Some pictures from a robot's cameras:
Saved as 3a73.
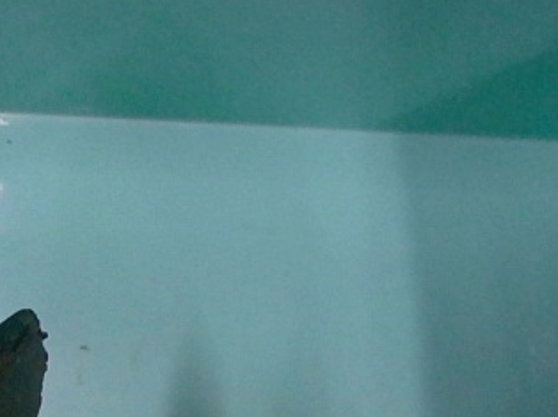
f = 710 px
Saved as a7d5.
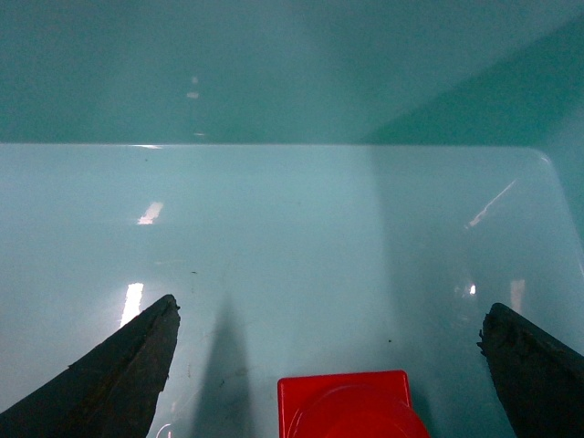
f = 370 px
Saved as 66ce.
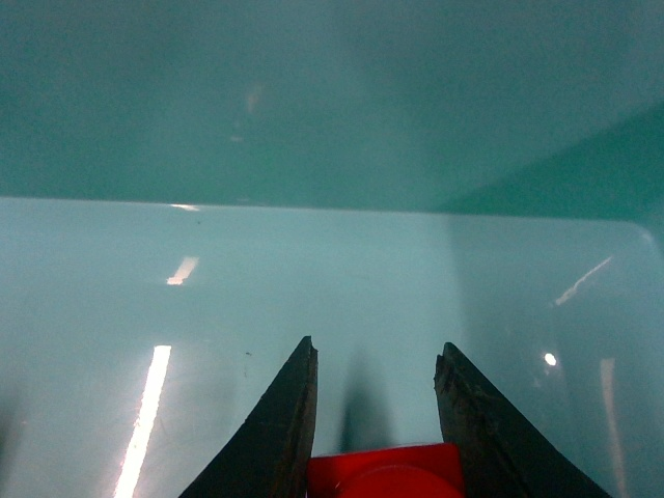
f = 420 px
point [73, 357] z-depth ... 13.1 centimeters
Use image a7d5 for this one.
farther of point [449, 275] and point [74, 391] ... point [449, 275]
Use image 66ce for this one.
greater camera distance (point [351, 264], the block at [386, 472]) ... point [351, 264]
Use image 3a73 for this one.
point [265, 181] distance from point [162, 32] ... 4.2 centimeters
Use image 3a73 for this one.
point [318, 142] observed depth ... 16.8 centimeters
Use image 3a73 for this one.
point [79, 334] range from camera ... 14.7 centimeters
